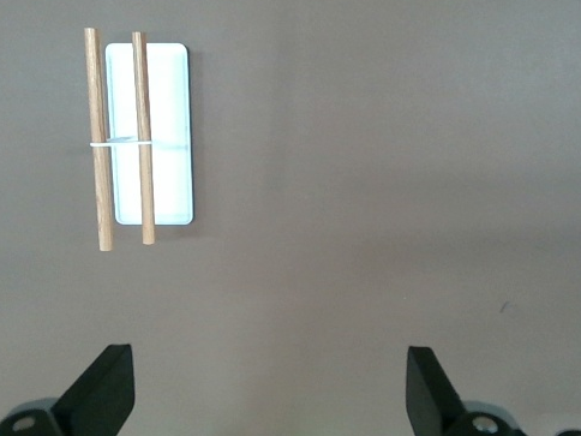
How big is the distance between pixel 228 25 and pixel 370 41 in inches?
7.37

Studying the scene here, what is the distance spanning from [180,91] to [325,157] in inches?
8.37

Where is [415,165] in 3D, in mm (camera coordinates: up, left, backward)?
(73, -173, -635)

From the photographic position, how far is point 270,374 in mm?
702

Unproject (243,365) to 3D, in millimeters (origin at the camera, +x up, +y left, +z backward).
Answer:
(-218, 70, -700)

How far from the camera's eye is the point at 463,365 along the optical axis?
0.696 meters

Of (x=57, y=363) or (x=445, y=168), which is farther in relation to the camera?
(x=57, y=363)

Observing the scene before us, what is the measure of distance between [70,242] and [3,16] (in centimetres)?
31.2

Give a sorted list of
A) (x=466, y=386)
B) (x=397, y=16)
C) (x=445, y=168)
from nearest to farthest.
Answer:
1. (x=397, y=16)
2. (x=445, y=168)
3. (x=466, y=386)

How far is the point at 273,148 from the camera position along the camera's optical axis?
2.074 feet

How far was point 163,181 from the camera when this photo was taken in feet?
2.093

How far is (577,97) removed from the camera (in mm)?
612

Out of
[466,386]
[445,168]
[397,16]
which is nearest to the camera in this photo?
[397,16]

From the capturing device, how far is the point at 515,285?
2.193 feet

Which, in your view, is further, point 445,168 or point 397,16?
point 445,168

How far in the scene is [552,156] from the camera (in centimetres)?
62.9

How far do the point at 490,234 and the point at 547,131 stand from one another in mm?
161

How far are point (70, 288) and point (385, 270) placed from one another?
1.493 ft

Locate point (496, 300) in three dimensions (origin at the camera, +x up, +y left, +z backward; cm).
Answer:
(-12.0, -29.9, -67.4)

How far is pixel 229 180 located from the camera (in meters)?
0.642

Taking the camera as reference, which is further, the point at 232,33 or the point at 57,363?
the point at 57,363

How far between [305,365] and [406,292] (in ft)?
0.605

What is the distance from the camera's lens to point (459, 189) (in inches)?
25.22
